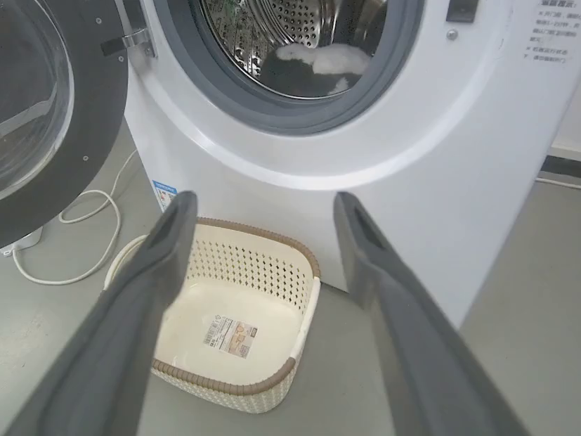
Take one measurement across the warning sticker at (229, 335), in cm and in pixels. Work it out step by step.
Physical size ≈ 7.8 cm
Endpoints: (208, 328), (251, 343)
Apparent size = sqrt((251 - 208)^2 + (343 - 328)^2) = 46 px
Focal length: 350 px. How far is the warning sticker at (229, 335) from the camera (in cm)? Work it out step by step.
Distance = focal length * physical size / apparent size = 350 * 7.8 / 46 = 59.3 cm
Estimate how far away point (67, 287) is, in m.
0.709
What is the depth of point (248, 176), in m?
0.544
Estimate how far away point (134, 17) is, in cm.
47.9
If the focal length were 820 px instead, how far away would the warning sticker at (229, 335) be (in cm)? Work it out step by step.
Distance = focal length * physical size / apparent size = 820 * 7.8 / 46 = 139.0 cm
